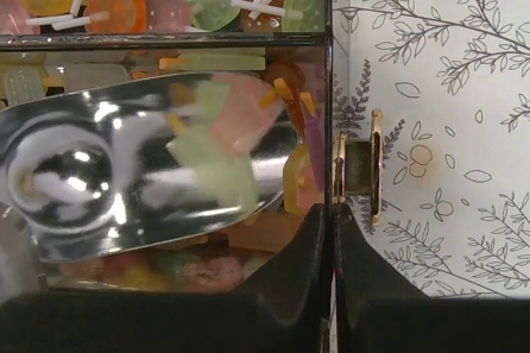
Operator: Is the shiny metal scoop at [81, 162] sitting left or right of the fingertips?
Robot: Left!
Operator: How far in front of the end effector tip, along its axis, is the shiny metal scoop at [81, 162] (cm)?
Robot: The shiny metal scoop at [81, 162] is 2.4cm ahead.
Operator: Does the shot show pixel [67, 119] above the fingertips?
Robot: Yes.
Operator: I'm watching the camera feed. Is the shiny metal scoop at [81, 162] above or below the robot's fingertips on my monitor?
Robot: In the camera image, the shiny metal scoop at [81, 162] is above the robot's fingertips.
